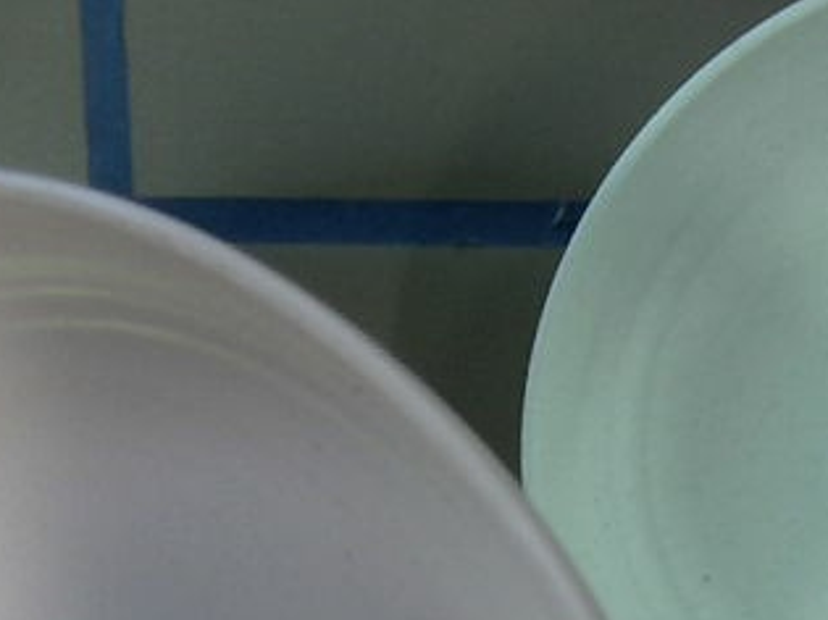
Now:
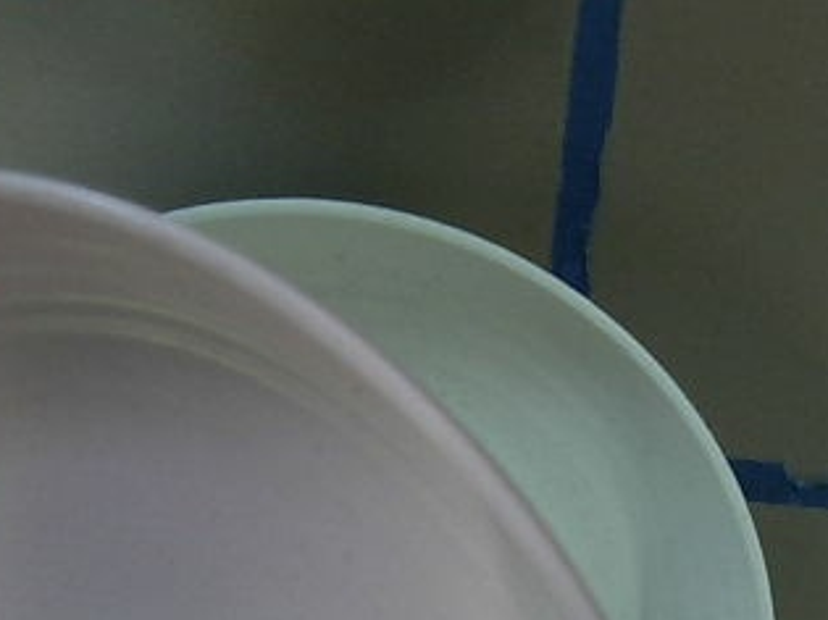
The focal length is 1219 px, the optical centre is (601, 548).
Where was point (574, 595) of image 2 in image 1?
moved
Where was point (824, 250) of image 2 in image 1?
out of view
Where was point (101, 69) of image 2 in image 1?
out of view
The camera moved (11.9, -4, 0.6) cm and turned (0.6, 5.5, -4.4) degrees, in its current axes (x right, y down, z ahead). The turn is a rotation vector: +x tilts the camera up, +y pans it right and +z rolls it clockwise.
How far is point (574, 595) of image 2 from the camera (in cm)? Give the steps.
In image 1: it moved, so can't triangulate
Depth ≈ 16.3 cm
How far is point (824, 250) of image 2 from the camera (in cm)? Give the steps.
In image 1: out of view, so can't triangulate
Depth ≈ 27.7 cm
